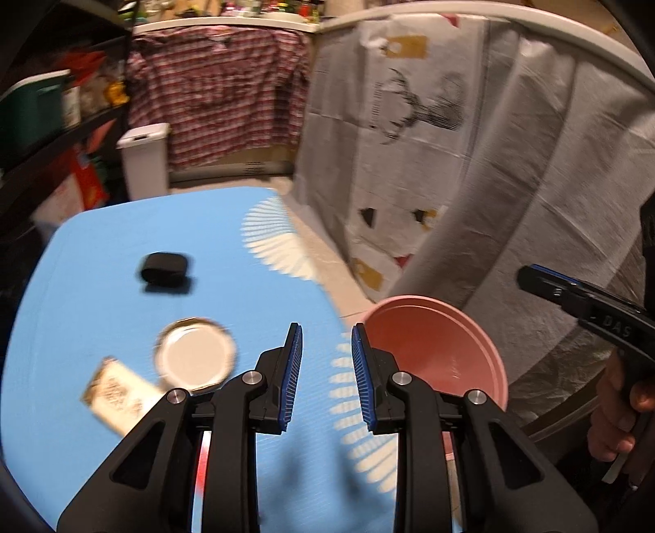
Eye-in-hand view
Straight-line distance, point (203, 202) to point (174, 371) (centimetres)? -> 30.9 cm.
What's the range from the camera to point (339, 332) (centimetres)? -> 25.5 cm.
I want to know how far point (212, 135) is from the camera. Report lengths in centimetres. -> 92.5 cm.
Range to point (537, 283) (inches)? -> 5.2 in.
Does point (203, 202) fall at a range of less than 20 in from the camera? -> Yep.
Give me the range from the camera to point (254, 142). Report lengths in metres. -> 1.029 m.
